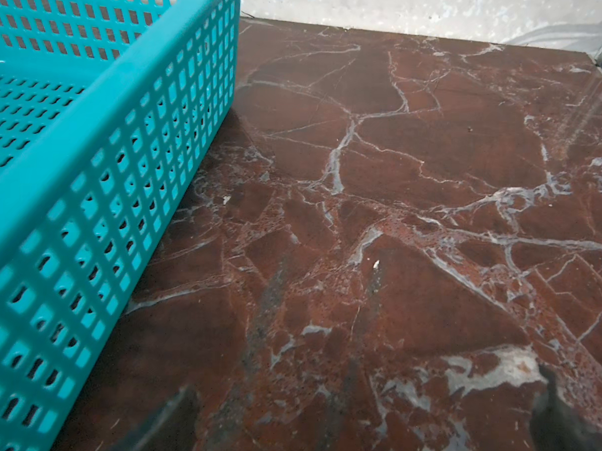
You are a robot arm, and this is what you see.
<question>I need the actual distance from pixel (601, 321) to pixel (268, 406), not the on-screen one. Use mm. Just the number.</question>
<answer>179</answer>
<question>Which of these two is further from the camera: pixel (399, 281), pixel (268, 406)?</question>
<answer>pixel (399, 281)</answer>
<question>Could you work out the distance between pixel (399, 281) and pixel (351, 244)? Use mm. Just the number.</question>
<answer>35</answer>
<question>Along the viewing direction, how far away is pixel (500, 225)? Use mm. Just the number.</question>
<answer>199</answer>
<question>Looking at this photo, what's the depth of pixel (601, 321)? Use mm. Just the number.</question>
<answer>160</answer>
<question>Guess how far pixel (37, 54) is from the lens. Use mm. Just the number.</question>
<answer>295</answer>
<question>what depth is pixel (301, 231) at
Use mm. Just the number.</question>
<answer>206</answer>
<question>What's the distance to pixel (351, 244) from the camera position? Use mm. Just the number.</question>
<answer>198</answer>
